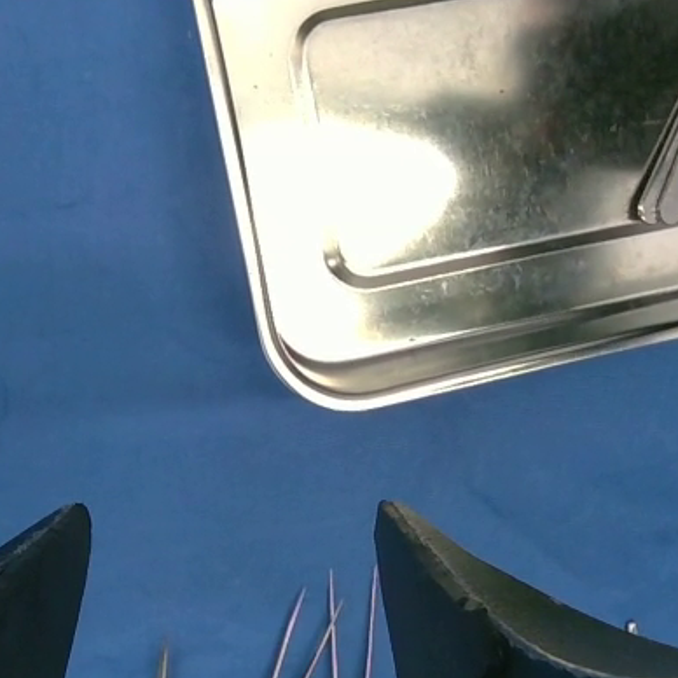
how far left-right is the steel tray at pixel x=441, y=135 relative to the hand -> 2.7 inches to the right.
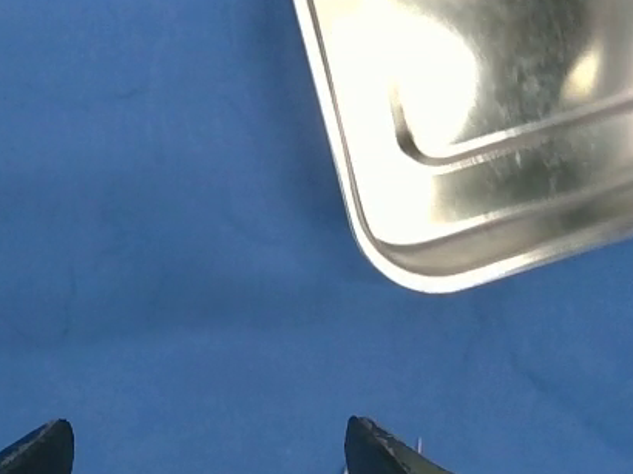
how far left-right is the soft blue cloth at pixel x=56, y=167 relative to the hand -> 2.3 inches to the left.
